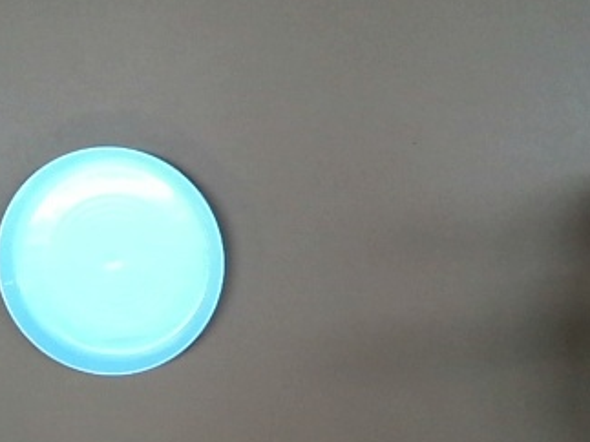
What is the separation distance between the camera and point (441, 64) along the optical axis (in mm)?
591

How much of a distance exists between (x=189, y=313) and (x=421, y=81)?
0.878 ft

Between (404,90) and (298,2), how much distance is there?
4.34 inches

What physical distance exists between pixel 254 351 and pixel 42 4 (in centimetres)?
33.1

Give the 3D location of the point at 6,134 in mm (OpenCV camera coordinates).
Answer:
(-237, -71, 580)

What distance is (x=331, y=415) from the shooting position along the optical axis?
596 millimetres

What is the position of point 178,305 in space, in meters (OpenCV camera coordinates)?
(-0.097, 0.071, 0.582)

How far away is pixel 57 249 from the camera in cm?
57.9

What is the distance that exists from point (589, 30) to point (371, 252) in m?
0.250

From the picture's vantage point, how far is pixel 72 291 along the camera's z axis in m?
0.581

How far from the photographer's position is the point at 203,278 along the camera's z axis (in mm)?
579

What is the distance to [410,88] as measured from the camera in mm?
590

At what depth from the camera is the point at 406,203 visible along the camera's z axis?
0.593m

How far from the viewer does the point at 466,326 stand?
1.962 feet

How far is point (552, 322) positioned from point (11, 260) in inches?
17.91

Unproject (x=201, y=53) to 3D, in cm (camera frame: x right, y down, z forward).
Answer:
(-7.6, -13.4, 58.3)

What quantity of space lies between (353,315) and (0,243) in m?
0.296

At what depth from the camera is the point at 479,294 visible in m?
0.598
